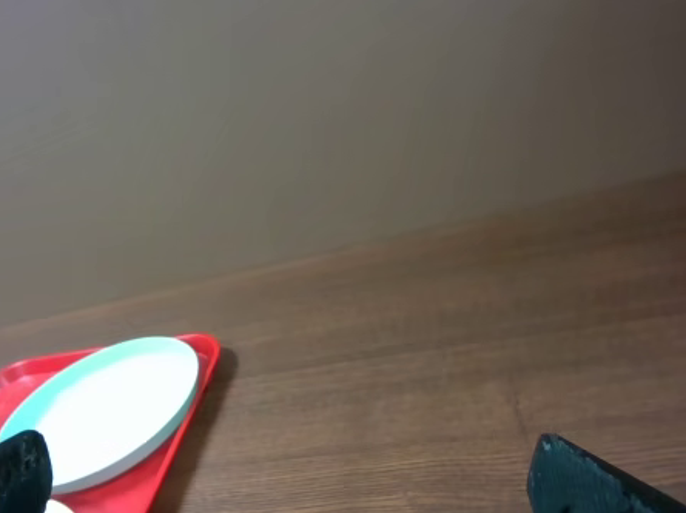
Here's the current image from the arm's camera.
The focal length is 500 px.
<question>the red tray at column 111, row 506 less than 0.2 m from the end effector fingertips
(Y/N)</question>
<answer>N</answer>
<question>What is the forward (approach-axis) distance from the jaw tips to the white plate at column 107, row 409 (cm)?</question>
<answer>Approximately 28.9 cm</answer>
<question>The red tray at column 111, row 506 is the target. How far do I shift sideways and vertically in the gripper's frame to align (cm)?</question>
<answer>12.6 cm to the left, 22.1 cm down</answer>
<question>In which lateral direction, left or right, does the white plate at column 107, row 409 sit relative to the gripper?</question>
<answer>Left</answer>
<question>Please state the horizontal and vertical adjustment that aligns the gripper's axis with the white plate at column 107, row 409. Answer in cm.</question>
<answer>16.8 cm to the left, 22.9 cm down</answer>
